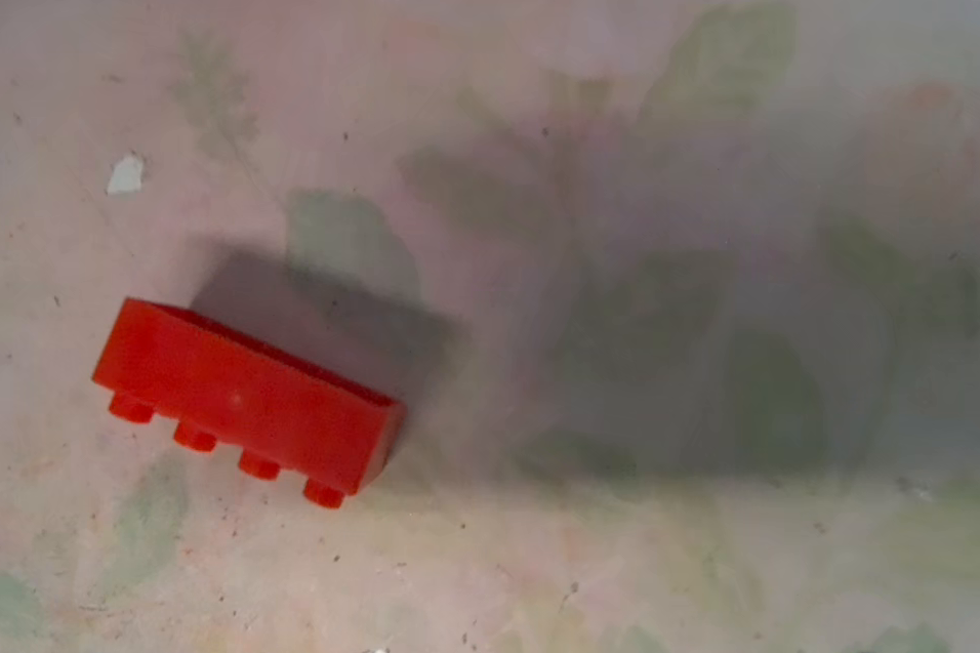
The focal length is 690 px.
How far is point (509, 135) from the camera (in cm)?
19.1
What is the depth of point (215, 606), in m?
0.18
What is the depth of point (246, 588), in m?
0.18
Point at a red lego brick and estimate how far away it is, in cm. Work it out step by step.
Location: (180, 366)
Opposite edges: (106, 343), (383, 463)
Size in pixels = √((383 − 106)² + (463 − 343)²) = 302 px
True size ≈ 6.5 cm
Depth = focal length × true size ÷ size in pixels = 690 × 6.5 ÷ 302 = 14.9 cm
